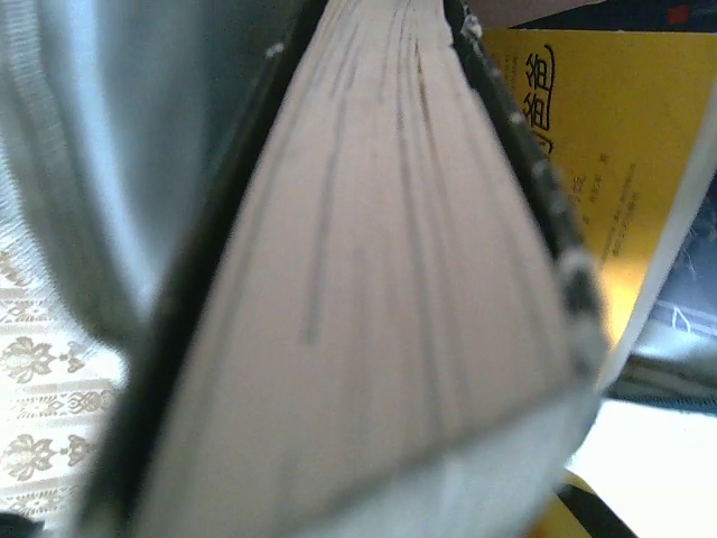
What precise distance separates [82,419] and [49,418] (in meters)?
0.039

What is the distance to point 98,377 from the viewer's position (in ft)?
2.113

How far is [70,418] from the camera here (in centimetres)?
61.2

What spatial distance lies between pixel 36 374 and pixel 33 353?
30mm

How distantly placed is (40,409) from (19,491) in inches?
3.98

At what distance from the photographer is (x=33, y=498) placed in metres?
0.572

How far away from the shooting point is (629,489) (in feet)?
0.792

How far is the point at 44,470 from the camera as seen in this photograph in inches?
23.02

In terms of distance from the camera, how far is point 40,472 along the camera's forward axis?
58.2cm

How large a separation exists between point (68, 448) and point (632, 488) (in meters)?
0.681

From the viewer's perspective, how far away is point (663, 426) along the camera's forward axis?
22.5 cm

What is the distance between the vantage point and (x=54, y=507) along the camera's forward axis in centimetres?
58.3

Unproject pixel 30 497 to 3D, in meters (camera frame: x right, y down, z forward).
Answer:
(-0.437, 0.301, 0.571)

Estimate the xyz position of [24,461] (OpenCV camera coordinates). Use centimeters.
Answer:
(-44.9, 25.5, 57.5)

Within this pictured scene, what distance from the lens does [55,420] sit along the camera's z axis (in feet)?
1.977

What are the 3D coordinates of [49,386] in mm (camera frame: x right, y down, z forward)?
(-439, 165, 608)
